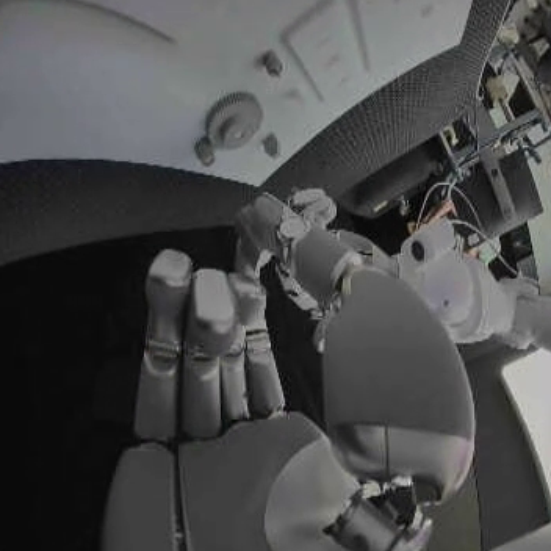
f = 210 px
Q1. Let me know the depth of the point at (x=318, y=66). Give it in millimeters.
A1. approx. 174 millimeters

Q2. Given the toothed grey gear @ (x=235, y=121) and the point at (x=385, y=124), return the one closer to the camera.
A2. the toothed grey gear @ (x=235, y=121)

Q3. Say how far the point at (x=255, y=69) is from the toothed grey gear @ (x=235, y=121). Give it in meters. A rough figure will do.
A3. approx. 0.05 meters

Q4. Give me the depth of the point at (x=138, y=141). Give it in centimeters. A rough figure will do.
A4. approx. 16 centimeters

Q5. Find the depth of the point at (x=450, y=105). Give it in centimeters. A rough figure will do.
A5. approx. 33 centimeters

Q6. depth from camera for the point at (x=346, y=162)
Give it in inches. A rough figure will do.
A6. approx. 18 inches

